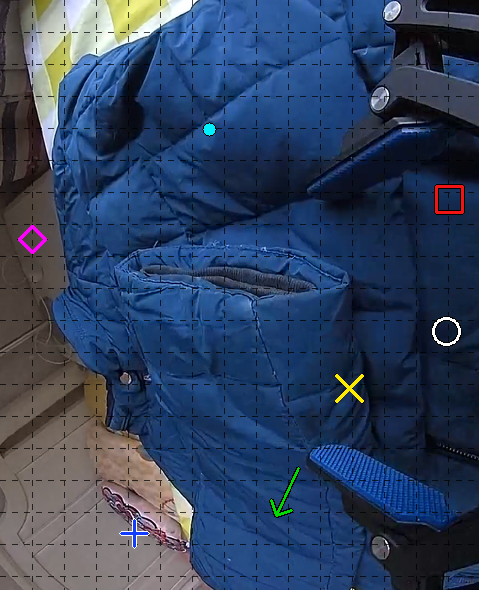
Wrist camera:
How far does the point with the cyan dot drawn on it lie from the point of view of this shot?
The point with the cyan dot drawn on it sits about 136 millimeters away.
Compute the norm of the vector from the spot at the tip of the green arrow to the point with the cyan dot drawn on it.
249 millimeters
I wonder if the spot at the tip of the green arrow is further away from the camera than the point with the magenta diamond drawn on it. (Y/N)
N.
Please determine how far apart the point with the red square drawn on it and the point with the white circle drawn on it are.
About 55 millimeters apart.
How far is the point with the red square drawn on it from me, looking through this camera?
Approximately 109 millimeters.
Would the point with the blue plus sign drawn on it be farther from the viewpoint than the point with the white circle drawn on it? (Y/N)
Y.
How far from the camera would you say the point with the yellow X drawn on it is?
It's about 142 millimeters away.
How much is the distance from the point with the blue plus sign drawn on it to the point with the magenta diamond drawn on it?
Straight line: 1251 millimeters.
